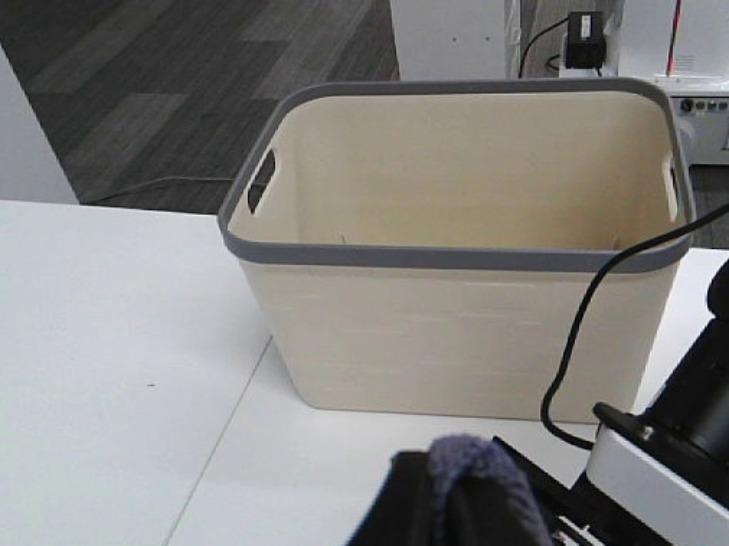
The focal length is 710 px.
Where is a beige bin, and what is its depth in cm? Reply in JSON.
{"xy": [432, 224], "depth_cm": 76.8}
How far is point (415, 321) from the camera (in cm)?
56.5
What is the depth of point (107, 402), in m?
0.700
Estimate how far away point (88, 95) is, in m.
2.713
